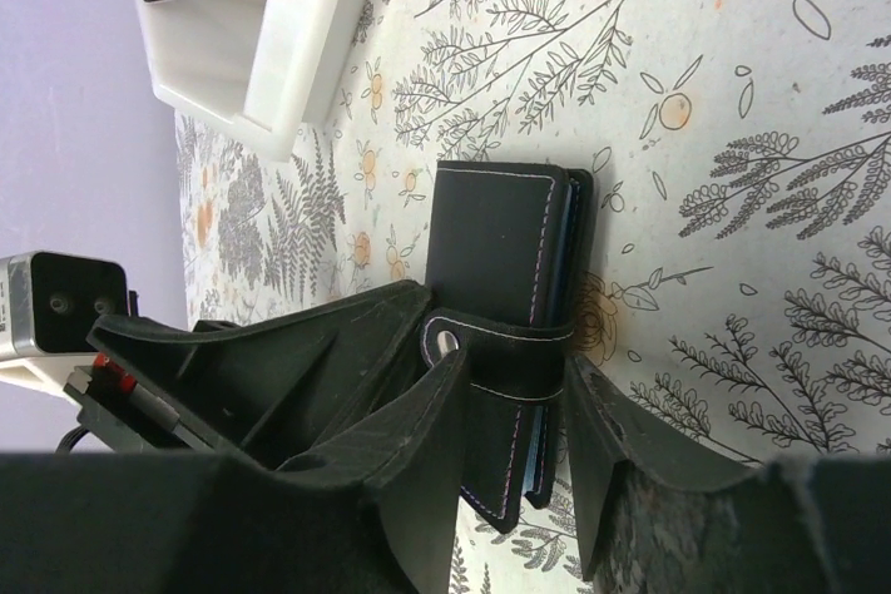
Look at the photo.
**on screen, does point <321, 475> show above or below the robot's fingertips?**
In the camera image, point <321, 475> is below the robot's fingertips.

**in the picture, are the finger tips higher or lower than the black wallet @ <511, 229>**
In the picture, the finger tips appear lower than the black wallet @ <511, 229>.

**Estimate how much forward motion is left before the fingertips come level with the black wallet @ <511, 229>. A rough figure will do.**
It's 4 centimeters.

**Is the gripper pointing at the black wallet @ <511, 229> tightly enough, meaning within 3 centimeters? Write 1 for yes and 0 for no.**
1

